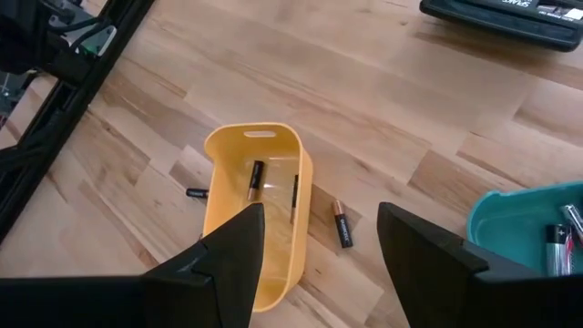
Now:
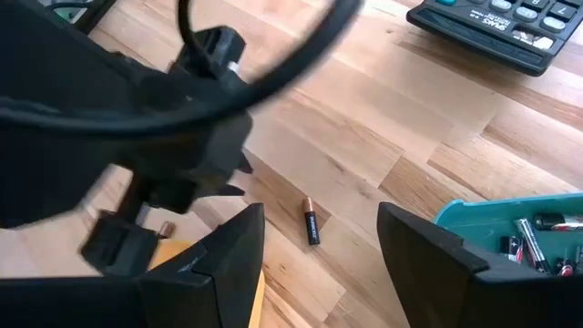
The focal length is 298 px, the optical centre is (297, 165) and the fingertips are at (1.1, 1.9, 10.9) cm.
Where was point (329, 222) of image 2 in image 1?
[361, 224]
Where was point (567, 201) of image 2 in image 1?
out of view
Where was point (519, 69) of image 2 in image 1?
[548, 47]
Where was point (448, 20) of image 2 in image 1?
[464, 4]
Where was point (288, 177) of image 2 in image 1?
[315, 181]
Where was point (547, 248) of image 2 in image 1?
out of view
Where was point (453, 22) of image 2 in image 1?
[469, 5]
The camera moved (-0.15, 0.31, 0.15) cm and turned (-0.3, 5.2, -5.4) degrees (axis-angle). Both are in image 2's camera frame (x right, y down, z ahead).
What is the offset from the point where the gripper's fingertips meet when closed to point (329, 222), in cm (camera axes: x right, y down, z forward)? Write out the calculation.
In image 1: (361, 224)
Lens distortion: small
Without the rotation = (361, 224) rotated by (0.3, -5.2, 5.4) degrees = (328, 226)
Disparity in y = 226 - 222 = 4 px, too small to triangulate
Estimated depth ≈ 27.4 cm
Right of the camera = (x - centre x) * depth / focal length = (329 - 297) * 27.4 / 298 = 2.9 cm
Down from the camera = (y - centre y) * depth / focal length = (222 - 165) * 27.4 / 298 = 5.2 cm
From the fingertips = (right, down, depth) - fingertips = (2.9, 5.2, 27.4) - (1.1, 1.9, 10.9) = (1.8, 3.3, 16.5) cm
Would the fingertips close on that exact spot? no
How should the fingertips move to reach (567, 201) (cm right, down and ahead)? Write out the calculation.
In image 1: out of view, so can't triangulate
Estimated depth ≈ 20.6 cm
Right of the camera ≈ 18.9 cm
Down from the camera ≈ 2.5 cm
From the fingertips = (right, down, depth) - fingertips = (18.9, 2.5, 20.6) - (1.1, 1.9, 10.9) = (17.8, 0.6, 9.7) cm
Would the fingertips close on that exact spot? no
